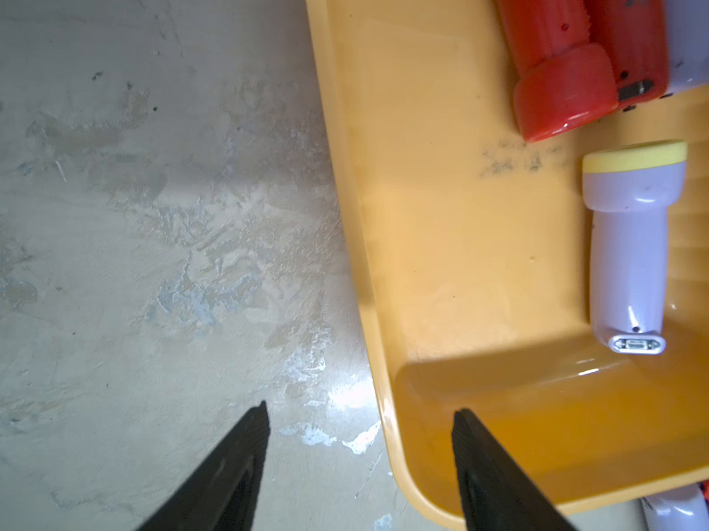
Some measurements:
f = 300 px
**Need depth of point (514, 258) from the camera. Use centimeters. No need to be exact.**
Roughly 20 centimeters from the viewpoint.

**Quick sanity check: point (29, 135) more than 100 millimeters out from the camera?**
yes

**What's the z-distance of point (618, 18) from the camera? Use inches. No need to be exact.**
It's 6 inches away.

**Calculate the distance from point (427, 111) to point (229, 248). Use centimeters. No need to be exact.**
It's about 15 centimeters.

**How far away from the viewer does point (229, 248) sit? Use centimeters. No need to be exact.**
Looks like 20 centimeters.

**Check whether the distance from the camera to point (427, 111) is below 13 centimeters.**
no

